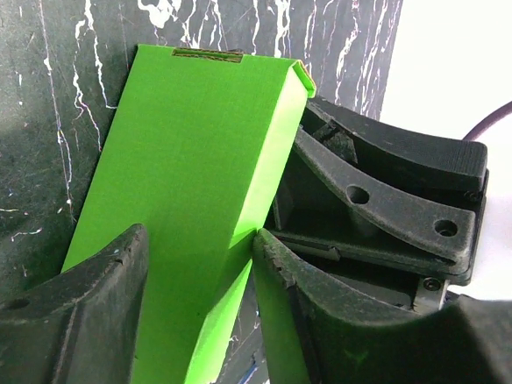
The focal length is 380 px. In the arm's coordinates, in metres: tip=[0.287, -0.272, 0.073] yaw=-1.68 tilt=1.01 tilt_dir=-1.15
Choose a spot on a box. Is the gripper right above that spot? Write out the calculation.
Box: pixel (198, 144)
Going straight down, the gripper lands at: (197, 227)
Gap right in the image ≈ 0.011 m
Gap up in the image ≈ 0.030 m
Image right, in the arm's axes = (cos(yaw), sin(yaw)) = (cos(-1.68), sin(-1.68)) = (-0.109, -0.994)
Image up, in the arm's axes = (-sin(yaw), cos(yaw)) = (0.994, -0.109)
Move = gap right × image right + gap up × image up = 0.011 × (-0.109, -0.994) + 0.030 × (0.994, -0.109) = (0.029, -0.014) m
Goal = tip + move = (0.287, -0.272) + (0.029, -0.014) = (0.316, -0.286) m
Distance to move = √(0.029² + (-0.014)²) = 0.032 m
Lined up (within 0.02 m)? 0.032 ≥ 0.02, so no
